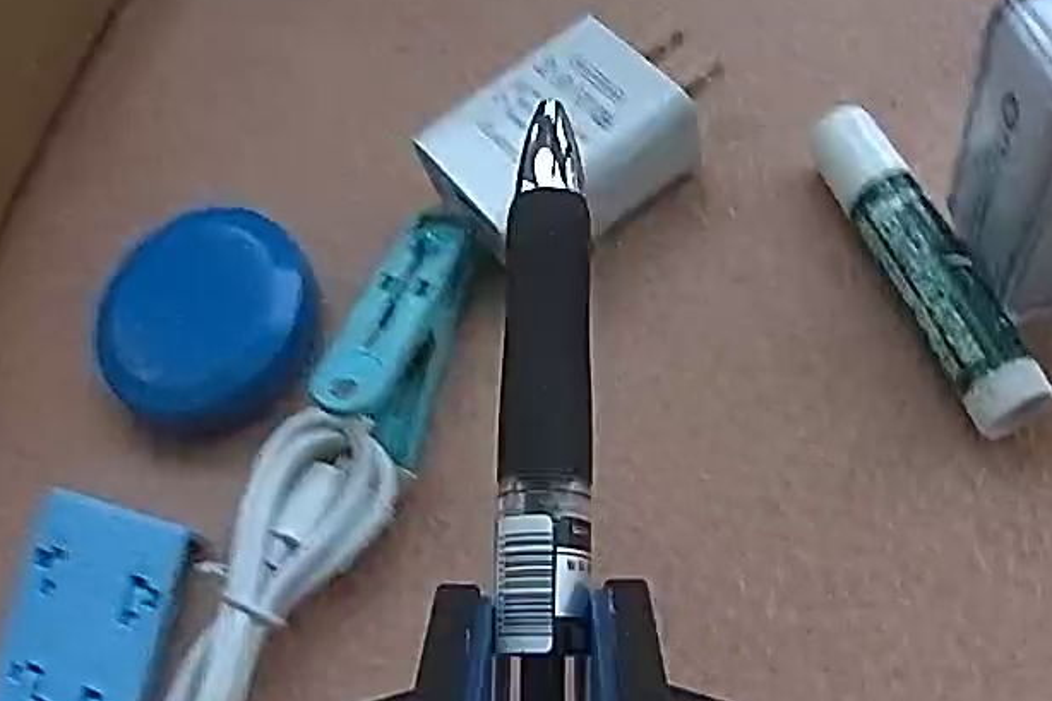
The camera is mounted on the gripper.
gripper opening for the blue round lid ... 5 centimeters.
Distance (the teal clip at x=384, y=369, the blue round lid at x=204, y=316) ... 5 centimeters.
